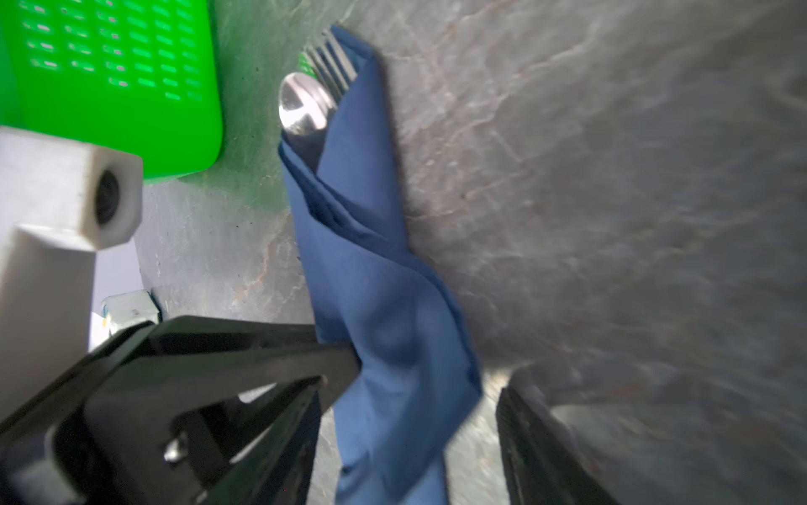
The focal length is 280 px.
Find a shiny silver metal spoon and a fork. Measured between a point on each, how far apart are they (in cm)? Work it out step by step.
Shiny silver metal spoon: at (307, 104), depth ≈ 12.8 cm
Fork: at (332, 65), depth ≈ 12.9 cm
Gap across the image ≈ 2.0 cm
Depth gap = 12.9 − 12.8 = 0.1 cm
Straight-line distance = √(gap across the image² + depth gap²) = √(2.0² + 0.1²) = 2.0 cm
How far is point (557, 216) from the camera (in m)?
0.080
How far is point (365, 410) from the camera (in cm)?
12.1
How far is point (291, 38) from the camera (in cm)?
14.5
